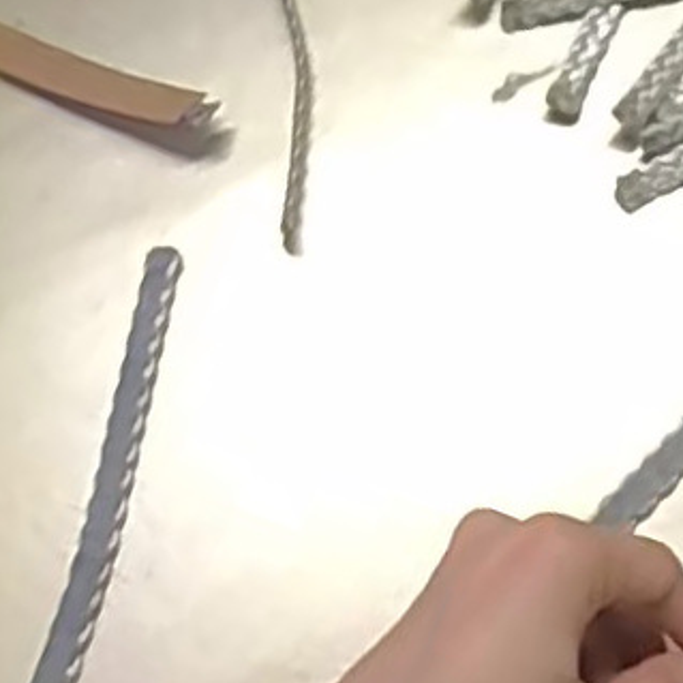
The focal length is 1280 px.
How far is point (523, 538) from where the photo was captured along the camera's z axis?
0.328m

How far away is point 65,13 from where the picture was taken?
0.495 meters

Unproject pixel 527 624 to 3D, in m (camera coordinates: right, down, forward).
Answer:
(0.046, 0.069, 0.317)

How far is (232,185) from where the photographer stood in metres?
0.456

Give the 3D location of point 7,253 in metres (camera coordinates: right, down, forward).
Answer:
(-0.116, -0.032, 0.458)

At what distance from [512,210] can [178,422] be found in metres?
0.134

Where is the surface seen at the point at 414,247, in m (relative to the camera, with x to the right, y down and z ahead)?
(0.026, -0.033, 0.443)

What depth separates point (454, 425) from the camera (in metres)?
0.419

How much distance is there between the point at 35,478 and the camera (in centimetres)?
42.6

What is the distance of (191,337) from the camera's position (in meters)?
0.439

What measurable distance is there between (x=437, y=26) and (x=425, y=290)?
0.348 ft

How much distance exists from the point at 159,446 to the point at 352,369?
6.7cm

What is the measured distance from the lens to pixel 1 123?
48.3cm

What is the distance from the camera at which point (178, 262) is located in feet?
1.467

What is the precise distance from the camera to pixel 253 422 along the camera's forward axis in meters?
0.428
